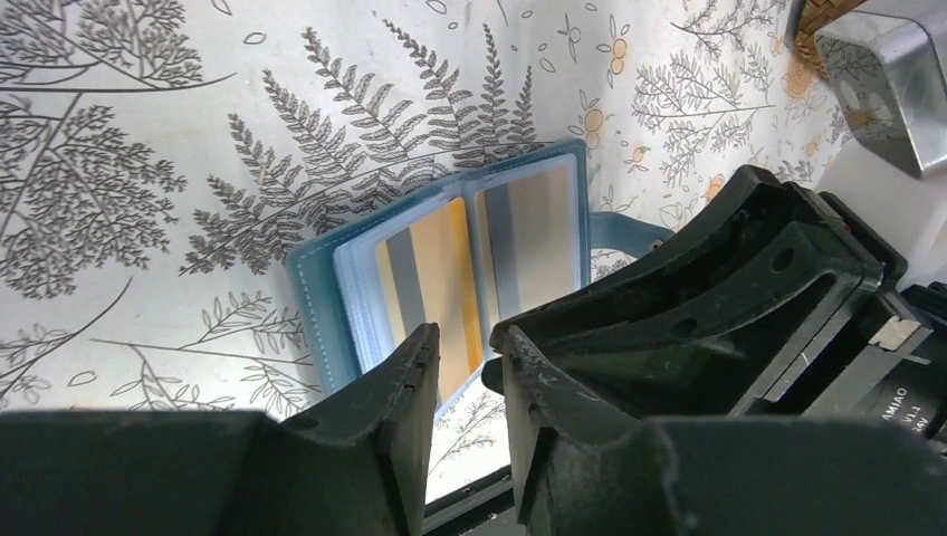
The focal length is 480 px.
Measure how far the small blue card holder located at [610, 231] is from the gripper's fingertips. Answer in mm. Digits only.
134
